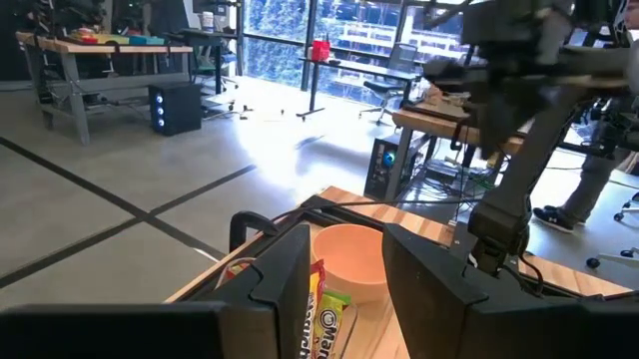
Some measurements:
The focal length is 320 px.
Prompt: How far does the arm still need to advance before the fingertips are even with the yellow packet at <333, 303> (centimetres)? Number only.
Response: 20.3

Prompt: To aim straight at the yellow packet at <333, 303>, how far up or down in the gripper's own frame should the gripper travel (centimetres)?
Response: down by 20.0

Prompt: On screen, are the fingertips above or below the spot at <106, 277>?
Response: above

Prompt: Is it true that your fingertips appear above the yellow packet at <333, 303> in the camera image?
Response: yes

